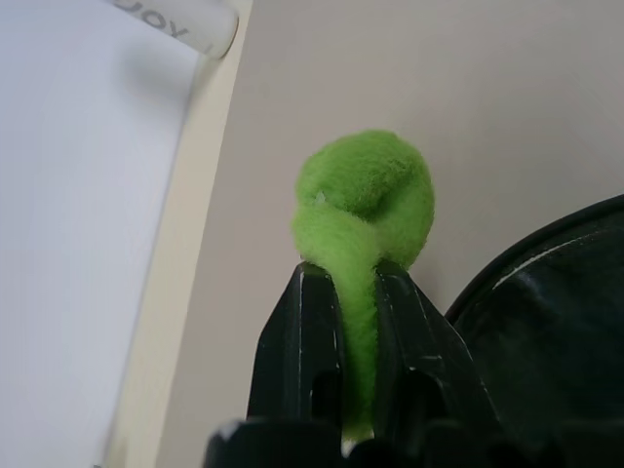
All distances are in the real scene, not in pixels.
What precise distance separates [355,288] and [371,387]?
1.9cm

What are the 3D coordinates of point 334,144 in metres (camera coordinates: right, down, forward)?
(0.006, -0.023, 0.098)

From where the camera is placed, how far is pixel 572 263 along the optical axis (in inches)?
4.57

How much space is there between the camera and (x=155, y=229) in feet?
2.138

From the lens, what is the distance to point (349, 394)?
7.1 centimetres

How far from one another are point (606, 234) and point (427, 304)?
0.249 feet

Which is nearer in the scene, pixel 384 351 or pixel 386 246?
pixel 384 351

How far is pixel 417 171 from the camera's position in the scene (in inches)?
3.90

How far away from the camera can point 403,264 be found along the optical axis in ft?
0.316

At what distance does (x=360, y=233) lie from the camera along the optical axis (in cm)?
8.5

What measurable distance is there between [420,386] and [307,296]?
24mm

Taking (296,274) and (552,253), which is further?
(552,253)

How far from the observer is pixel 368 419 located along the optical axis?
7.2 centimetres

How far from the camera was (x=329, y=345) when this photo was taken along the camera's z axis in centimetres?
6.2

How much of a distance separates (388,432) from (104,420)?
67.0cm

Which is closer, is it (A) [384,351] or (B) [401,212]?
(A) [384,351]

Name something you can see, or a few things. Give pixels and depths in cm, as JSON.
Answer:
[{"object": "fuzzy green ball charm", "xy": [366, 200], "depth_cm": 9.4}]

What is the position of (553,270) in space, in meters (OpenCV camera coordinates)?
(0.075, 0.012, 0.120)
